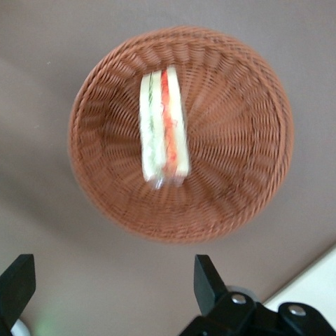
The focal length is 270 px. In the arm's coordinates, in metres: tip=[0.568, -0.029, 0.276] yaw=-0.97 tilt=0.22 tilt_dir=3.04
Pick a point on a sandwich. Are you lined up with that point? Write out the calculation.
Sandwich: pixel (163, 126)
Going straight down, the gripper lands at: (145, 172)
Error right in the picture ≈ 0.019 m
Error up in the picture ≈ 0.049 m
Picture right, in the arm's axes = (cos(yaw), sin(yaw)) = (cos(-0.97), sin(-0.97)) = (0.565, -0.825)
Picture up, in the arm's axes = (-sin(yaw), cos(yaw)) = (0.825, 0.565)
Move = error right · picture right + error up · picture up = 0.019 · (0.565, -0.825) + 0.049 · (0.825, 0.565) = (0.051, 0.012) m
Goal = tip + move = (0.568, -0.029) + (0.051, 0.012) = (0.619, -0.017) m
Length of the move = √(0.051² + 0.012²) = 0.052 m
Lined up (within 0.02 m)? 0.052 ≥ 0.02, so no
